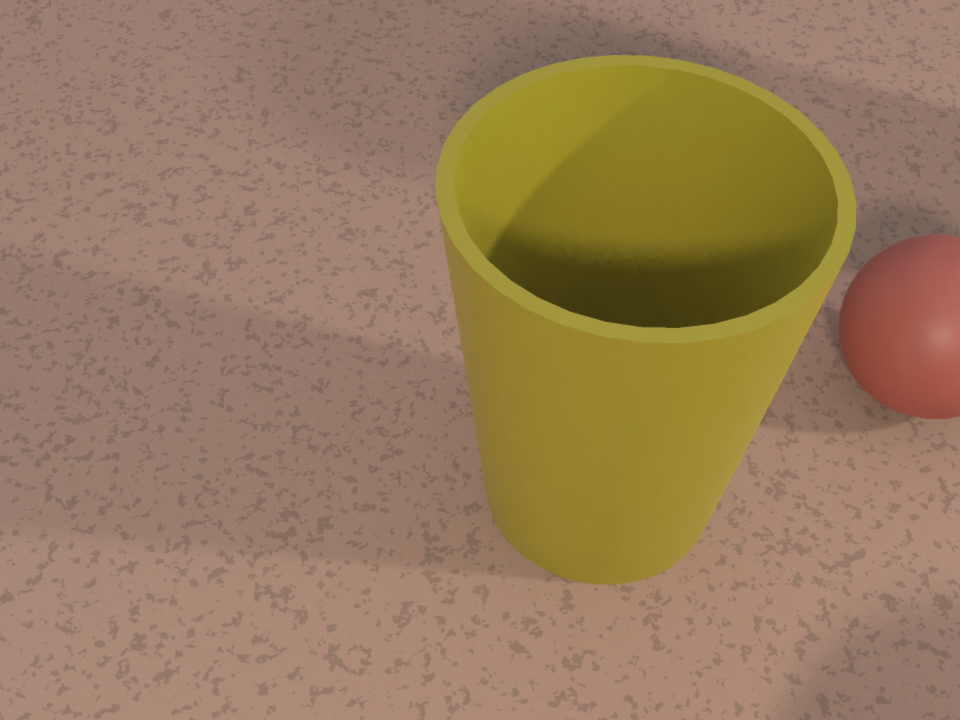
Prompt: So how far away from us is point (240, 406) in this picture in centimetres?
Response: Maybe 30 centimeters.

Prompt: How much distance separates the camera from the cup at (638, 244) in centimetres?
Response: Roughly 27 centimeters.

Prompt: How far away does point (389, 496) sit from the point where this was shot in centimetres?
Response: 29 centimeters, roughly.

Prompt: Guess how far point (345, 426) is from the lens. Report lengths in centimetres.
Response: The depth is 30 centimeters.

